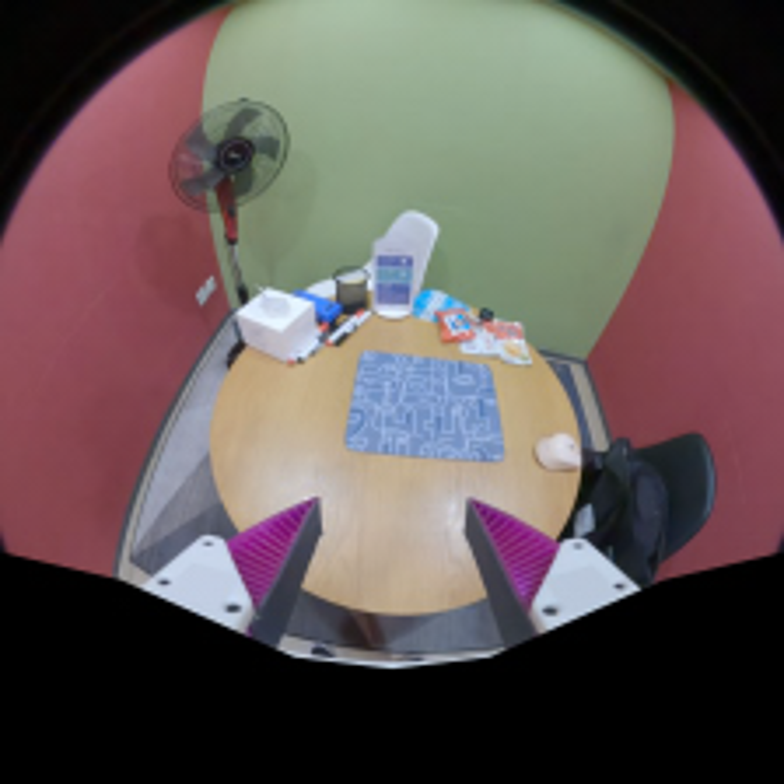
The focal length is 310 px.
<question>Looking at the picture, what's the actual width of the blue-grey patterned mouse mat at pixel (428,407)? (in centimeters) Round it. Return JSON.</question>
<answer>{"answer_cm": 30}</answer>
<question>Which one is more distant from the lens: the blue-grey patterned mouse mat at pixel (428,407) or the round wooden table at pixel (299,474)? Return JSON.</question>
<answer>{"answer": "blue-grey patterned mouse mat"}</answer>
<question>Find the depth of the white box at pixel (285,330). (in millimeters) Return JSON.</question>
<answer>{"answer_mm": 591}</answer>
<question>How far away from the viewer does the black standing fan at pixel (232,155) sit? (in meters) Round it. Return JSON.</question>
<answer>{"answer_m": 0.64}</answer>
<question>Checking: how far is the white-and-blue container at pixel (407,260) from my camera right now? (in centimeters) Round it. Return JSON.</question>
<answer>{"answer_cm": 67}</answer>
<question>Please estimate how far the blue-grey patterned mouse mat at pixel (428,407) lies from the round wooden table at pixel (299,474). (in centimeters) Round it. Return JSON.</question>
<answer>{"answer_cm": 28}</answer>
